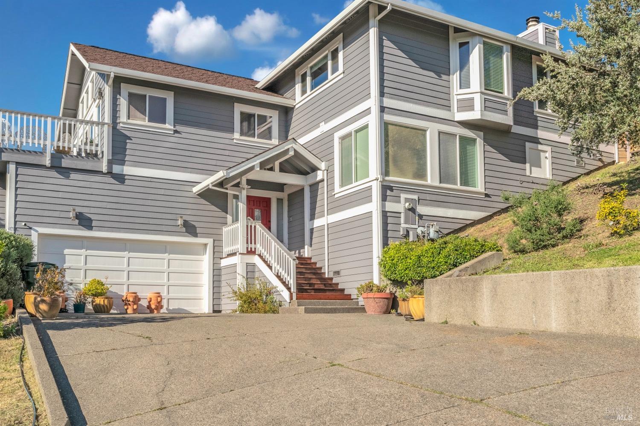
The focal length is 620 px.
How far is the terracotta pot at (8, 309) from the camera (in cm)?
1017.2
